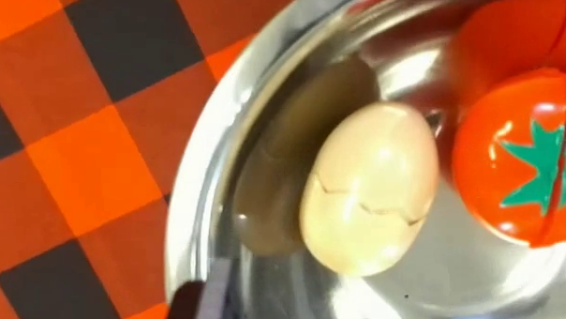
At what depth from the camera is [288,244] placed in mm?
245

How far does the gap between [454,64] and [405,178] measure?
0.140ft

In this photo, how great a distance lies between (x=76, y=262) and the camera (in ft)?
0.928

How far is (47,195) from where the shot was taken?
27.8 cm

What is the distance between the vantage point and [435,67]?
9.26 inches

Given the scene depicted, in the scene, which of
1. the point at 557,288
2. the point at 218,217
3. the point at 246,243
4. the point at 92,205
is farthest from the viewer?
the point at 92,205

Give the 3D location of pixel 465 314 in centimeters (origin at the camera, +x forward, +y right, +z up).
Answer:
(26.1, 7.1, -6.0)

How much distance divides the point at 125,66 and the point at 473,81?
0.423 ft

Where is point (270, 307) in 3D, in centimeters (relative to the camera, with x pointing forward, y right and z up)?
(23.9, -0.4, -5.2)

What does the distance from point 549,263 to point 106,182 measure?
0.174 meters

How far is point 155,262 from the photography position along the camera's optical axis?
0.280 meters

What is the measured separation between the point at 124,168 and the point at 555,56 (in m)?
0.163

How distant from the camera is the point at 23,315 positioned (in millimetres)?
290

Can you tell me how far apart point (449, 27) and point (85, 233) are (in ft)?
0.533

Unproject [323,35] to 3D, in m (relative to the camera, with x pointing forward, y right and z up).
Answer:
(0.191, 0.011, 0.034)

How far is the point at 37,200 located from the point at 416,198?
15.2 centimetres

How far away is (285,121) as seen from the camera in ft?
0.714

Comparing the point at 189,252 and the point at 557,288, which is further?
the point at 557,288

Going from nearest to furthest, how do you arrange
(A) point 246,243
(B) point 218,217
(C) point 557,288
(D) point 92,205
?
1. (B) point 218,217
2. (A) point 246,243
3. (C) point 557,288
4. (D) point 92,205

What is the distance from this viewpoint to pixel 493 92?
22.4cm

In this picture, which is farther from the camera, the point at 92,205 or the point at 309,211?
the point at 92,205

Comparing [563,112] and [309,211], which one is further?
[309,211]

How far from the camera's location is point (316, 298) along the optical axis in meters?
0.253
